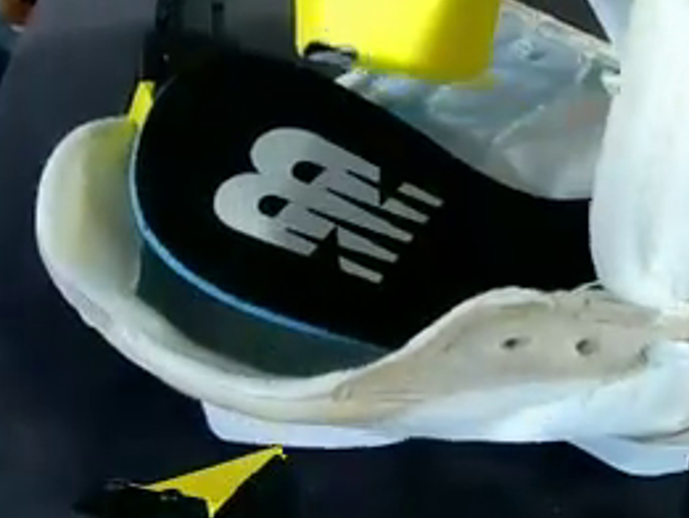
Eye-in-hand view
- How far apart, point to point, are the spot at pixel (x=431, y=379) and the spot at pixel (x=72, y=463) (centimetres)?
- approximately 21.2 centimetres
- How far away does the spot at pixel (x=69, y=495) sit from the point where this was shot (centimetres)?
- approximately 22.5 centimetres
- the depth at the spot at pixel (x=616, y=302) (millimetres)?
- approximately 83 millimetres
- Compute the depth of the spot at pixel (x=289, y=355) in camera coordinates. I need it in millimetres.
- approximately 130 millimetres
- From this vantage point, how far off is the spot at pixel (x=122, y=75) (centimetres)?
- approximately 31.8 centimetres
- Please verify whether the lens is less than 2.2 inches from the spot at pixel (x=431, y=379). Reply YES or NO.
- NO
